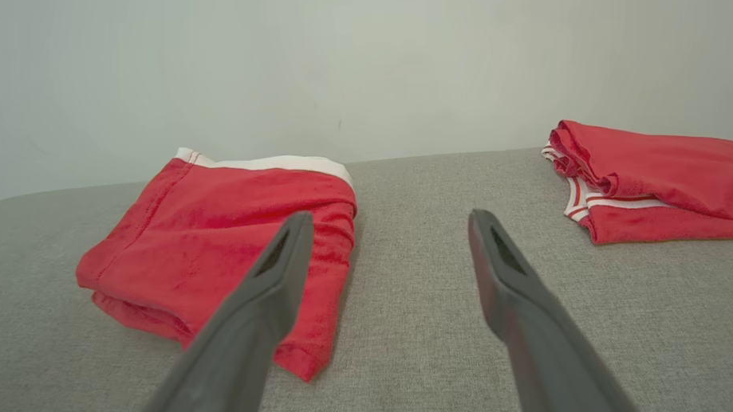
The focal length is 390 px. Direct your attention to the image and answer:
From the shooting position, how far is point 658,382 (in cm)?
18.3

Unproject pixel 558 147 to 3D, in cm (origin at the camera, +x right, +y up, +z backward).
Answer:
(19.4, 6.0, -38.1)

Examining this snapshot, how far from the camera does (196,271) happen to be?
0.246m

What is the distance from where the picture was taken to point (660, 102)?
0.569m

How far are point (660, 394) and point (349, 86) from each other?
561mm

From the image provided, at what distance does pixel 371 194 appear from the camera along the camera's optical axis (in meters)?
0.391

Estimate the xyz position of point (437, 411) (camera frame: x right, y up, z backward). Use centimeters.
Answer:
(3.6, -10.4, -19.3)

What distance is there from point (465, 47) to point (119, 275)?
525mm

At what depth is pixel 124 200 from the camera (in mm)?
472

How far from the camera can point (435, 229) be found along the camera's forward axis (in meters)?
0.318

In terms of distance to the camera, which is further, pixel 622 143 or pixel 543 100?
pixel 543 100

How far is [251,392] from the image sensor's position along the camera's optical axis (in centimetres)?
7.1

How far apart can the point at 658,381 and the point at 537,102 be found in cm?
50.0

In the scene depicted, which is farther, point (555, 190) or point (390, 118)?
point (390, 118)

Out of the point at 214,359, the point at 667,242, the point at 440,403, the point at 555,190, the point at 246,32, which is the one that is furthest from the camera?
the point at 246,32

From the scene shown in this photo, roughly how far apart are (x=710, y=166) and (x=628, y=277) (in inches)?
5.88

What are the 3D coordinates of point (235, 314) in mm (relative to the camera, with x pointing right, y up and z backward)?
(-25, -21, -78)

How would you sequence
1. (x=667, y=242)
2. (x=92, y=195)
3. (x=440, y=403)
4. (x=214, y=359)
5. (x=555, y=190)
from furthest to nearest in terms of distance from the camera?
(x=92, y=195) → (x=555, y=190) → (x=667, y=242) → (x=440, y=403) → (x=214, y=359)

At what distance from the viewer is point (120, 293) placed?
235 millimetres

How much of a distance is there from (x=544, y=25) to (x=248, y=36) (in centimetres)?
44.1

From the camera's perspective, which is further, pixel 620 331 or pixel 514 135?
pixel 514 135

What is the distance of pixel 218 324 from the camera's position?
0.075 metres

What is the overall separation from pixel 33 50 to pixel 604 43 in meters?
0.902
